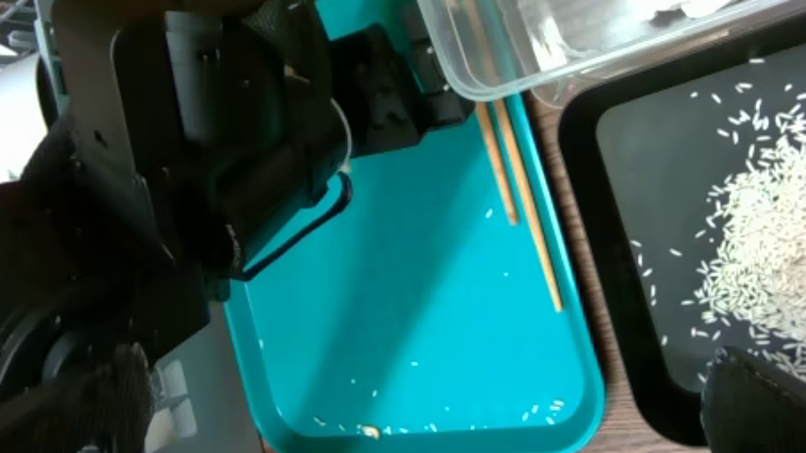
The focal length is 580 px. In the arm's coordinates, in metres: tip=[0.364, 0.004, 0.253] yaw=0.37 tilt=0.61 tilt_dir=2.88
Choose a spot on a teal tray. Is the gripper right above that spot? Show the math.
Teal tray: pixel (403, 336)
Going straight down, the gripper lands at: (656, 193)
Error right in the picture ≈ -0.166 m
Error up in the picture ≈ -0.115 m
Picture right, in the arm's axes = (cos(yaw), sin(yaw)) = (cos(0.37), sin(0.37)) = (0.932, 0.362)
Picture up, in the arm's axes = (-sin(yaw), cos(yaw)) = (-0.362, 0.932)
Move = error right × picture right + error up × picture up = -0.166 × (0.932, 0.362) + (-0.115) × (-0.362, 0.932) = (-0.113, -0.167) m
Target = tip + move = (0.364, 0.004) + (-0.113, -0.167) = (0.251, -0.163) m
Length of the move = √((-0.113)² + (-0.167)²) = 0.202 m
Lined up (within 0.02 m)? 0.202 ≥ 0.02, so no
